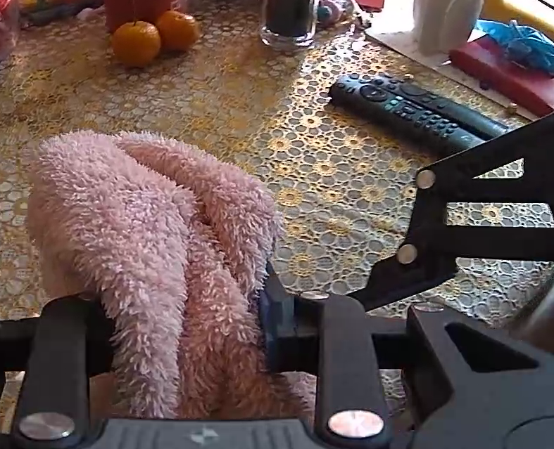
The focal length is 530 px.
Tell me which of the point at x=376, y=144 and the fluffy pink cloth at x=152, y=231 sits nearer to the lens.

That would be the fluffy pink cloth at x=152, y=231.

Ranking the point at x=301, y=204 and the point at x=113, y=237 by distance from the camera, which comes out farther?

The more distant is the point at x=301, y=204.

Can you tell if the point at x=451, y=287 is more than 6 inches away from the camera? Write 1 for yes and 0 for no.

1

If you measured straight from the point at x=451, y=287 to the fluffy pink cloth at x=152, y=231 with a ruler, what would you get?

About 11.5 inches, straight-line.

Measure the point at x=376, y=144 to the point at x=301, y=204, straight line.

My estimate is 4.4 inches.

